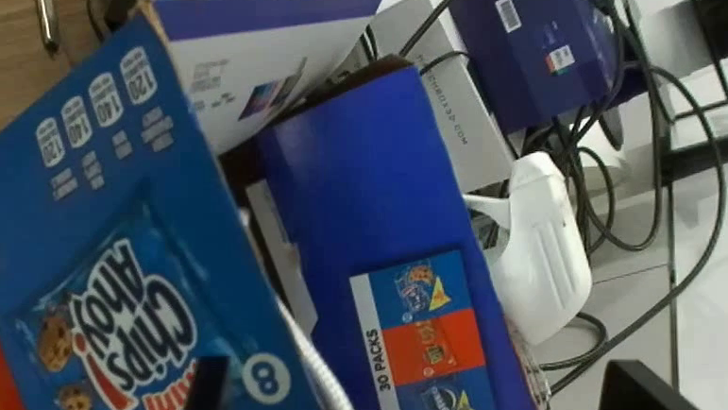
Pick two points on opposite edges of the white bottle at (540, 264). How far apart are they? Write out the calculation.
True size ≈ 8.2 cm
Edge pixels: (510, 179), (562, 327)
Size in the image = √((562 - 510)² + (327 - 179)²) = 157 px
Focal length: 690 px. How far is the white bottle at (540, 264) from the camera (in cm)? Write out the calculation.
Depth = focal length · true size / size in the image = 690 · 8.2 / 157 = 36.0 cm
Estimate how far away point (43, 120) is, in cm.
20.5
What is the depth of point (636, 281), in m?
0.859
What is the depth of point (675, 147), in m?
1.072
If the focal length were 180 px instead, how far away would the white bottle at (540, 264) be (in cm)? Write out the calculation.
Depth = focal length · true size / size in the image = 180 · 8.2 / 157 = 9.4 cm
